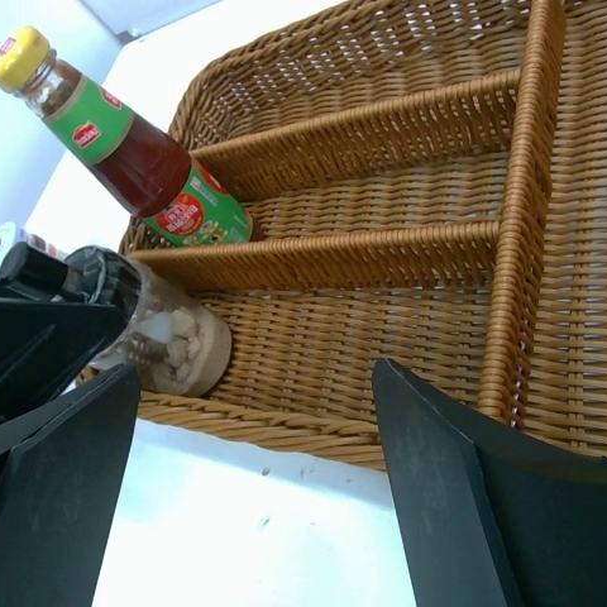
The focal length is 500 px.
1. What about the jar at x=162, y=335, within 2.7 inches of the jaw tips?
No.
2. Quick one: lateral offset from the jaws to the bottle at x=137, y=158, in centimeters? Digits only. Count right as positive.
-7.0
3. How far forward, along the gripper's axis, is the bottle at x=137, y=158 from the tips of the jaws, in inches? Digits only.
6.4
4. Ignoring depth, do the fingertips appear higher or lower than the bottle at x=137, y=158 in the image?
Lower.
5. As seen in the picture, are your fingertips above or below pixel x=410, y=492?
Above.
